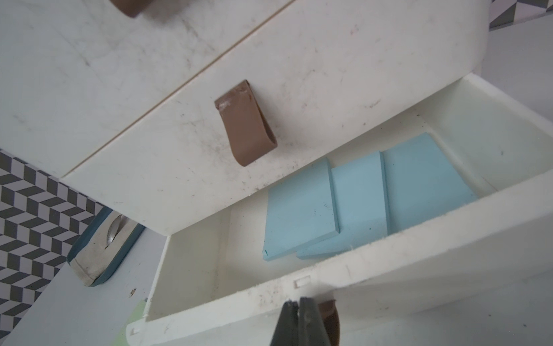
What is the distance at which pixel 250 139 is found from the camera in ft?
0.338

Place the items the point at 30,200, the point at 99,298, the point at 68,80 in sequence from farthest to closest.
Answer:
1. the point at 30,200
2. the point at 99,298
3. the point at 68,80

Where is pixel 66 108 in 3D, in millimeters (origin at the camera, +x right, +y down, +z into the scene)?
(-106, -30, 113)

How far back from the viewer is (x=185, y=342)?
12.6 centimetres

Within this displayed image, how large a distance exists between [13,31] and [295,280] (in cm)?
15.1

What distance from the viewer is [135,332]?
140 mm

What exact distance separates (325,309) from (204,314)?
0.065m

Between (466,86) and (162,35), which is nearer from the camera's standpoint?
(162,35)

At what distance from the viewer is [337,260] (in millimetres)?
93

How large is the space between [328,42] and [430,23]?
1.94 inches

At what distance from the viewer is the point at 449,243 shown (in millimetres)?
81

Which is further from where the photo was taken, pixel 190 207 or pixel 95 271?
pixel 95 271

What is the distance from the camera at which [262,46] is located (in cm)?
10.3

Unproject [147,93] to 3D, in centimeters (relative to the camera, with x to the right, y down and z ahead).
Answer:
(-6.4, -3.7, 11.2)

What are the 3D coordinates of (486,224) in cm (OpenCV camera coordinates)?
(7.4, 1.7, 7.8)

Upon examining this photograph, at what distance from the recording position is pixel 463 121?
5.55 inches

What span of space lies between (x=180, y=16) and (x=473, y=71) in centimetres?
15.6

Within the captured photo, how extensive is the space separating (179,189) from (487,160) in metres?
0.194

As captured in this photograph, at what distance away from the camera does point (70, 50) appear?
99 millimetres

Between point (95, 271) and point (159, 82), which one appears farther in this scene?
point (95, 271)

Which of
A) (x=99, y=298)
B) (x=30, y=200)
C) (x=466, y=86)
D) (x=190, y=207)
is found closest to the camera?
(x=466, y=86)

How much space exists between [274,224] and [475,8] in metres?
0.175

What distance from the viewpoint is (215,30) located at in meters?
0.098
